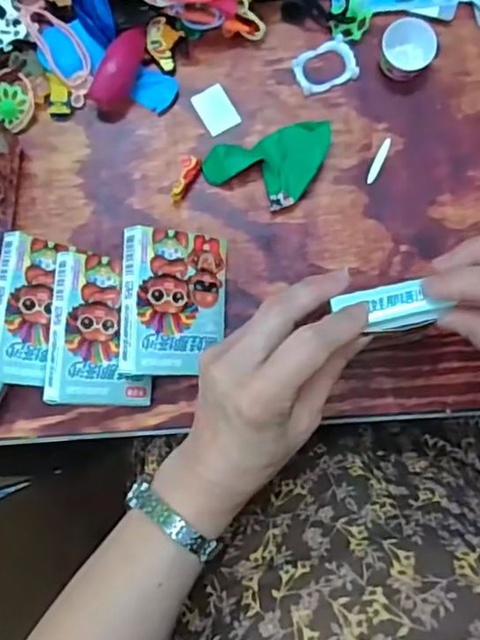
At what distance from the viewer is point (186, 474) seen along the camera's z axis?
0.358 m

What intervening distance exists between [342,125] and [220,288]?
14.9cm

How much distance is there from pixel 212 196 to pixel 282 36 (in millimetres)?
129

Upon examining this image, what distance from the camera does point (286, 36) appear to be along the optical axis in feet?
1.550

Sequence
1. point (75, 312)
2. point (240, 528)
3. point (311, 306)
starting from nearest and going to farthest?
point (311, 306)
point (75, 312)
point (240, 528)

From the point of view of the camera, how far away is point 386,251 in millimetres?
456

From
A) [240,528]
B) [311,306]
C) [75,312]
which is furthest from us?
[240,528]

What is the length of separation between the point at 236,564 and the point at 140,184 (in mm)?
265

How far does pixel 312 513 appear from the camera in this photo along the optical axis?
0.429 meters

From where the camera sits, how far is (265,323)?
338mm

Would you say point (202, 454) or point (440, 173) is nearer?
point (202, 454)

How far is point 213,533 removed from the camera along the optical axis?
352 mm

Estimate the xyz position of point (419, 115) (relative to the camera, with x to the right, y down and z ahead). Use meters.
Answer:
(0.128, -0.146, 0.468)

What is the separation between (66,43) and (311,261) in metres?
0.231

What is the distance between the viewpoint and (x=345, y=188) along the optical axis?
18.05 inches

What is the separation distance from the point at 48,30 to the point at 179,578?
14.78 inches

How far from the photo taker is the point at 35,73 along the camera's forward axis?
1.501 ft

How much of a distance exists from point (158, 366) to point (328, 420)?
12.4cm

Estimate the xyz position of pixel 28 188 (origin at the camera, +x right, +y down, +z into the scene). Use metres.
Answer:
(-0.148, -0.093, 0.455)

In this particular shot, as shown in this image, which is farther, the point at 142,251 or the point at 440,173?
the point at 440,173

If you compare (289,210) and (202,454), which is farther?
(289,210)

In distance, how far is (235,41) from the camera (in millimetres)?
471

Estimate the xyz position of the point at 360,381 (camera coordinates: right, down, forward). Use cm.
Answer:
(8.2, 4.2, 44.5)
